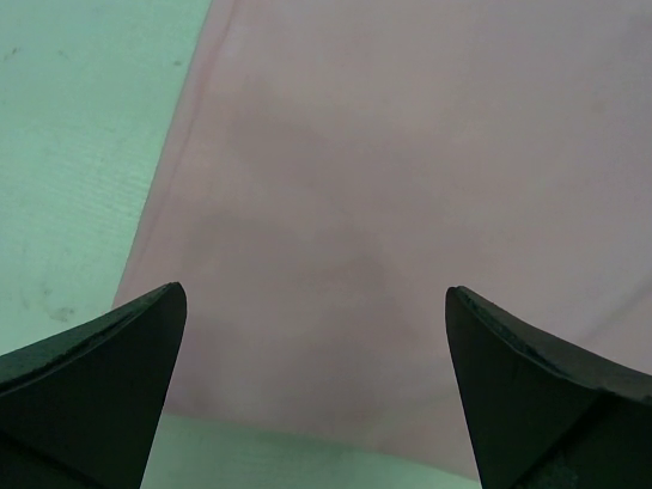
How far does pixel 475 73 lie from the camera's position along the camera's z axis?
0.882 feet

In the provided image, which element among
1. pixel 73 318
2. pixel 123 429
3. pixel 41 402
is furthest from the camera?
pixel 73 318

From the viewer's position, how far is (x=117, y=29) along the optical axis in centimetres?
22.6

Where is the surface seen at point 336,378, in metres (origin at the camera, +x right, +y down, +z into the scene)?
(0.005, 0.065, 0.231)

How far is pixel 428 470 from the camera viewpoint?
237 millimetres

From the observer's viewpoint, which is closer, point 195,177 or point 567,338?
point 195,177

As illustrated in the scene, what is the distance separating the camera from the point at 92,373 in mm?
94

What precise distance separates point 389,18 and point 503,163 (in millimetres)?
104

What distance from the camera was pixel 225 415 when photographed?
0.712ft

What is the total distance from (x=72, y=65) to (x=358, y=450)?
0.750 ft

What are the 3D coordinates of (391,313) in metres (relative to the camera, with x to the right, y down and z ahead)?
(0.034, 0.035, 0.241)

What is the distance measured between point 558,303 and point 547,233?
0.040 metres

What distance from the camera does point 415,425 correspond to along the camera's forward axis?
0.781 ft

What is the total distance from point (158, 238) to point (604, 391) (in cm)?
19.4

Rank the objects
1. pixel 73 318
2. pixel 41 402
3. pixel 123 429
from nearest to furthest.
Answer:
pixel 41 402
pixel 123 429
pixel 73 318

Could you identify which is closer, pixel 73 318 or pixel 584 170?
pixel 73 318

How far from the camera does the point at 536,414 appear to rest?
84mm

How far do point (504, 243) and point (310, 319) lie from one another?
117mm

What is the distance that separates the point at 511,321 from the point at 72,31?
0.755 ft

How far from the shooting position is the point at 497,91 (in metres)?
0.271

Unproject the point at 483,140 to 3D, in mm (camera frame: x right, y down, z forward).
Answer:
(90, -59, 265)

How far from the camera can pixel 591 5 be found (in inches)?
11.60

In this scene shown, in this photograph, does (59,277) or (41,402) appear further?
(59,277)
